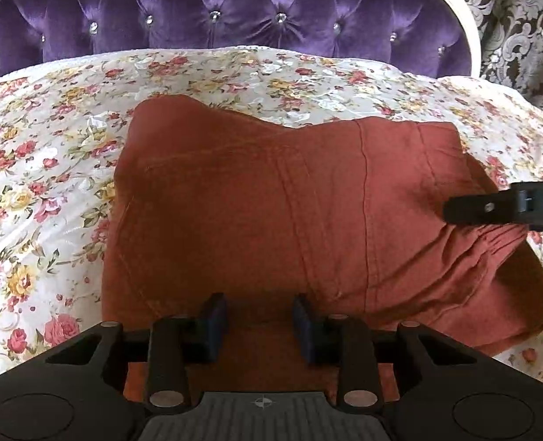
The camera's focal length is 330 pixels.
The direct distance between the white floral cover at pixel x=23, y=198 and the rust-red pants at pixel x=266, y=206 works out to 19.5 cm.
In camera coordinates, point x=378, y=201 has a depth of 17.4 cm.
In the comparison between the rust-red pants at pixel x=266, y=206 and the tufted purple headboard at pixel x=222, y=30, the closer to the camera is the rust-red pants.
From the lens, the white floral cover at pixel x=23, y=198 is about 20.2 cm away.
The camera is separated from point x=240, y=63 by 38.4 cm.
